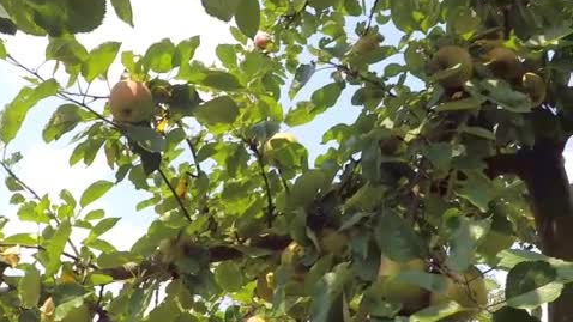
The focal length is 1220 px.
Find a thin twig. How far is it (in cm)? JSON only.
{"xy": [265, 186], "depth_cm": 180.6}
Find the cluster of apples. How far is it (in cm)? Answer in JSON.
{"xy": [495, 61], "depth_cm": 164.5}
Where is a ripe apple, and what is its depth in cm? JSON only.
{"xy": [464, 296], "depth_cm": 129.8}
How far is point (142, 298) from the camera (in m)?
1.680
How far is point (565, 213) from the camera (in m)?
1.807
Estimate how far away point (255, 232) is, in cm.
178.7
